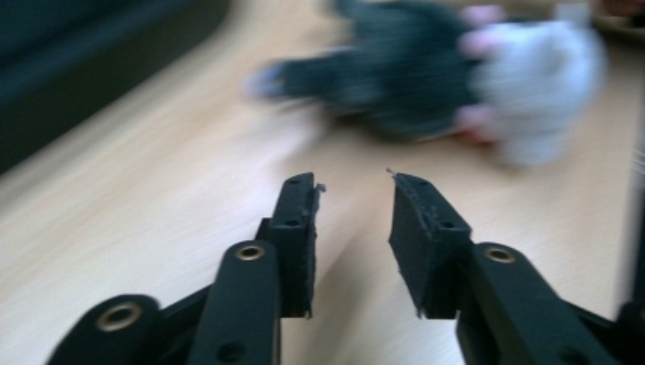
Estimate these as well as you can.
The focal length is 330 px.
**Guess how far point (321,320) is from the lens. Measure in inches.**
4.5 inches or so.

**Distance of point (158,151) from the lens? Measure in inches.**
Approximately 5.9 inches.

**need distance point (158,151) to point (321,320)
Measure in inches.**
That's roughly 4.0 inches.

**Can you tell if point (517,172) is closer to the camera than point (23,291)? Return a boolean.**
false

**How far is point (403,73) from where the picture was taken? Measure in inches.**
The depth is 5.4 inches.

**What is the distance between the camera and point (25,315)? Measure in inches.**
Roughly 4.3 inches from the viewpoint.

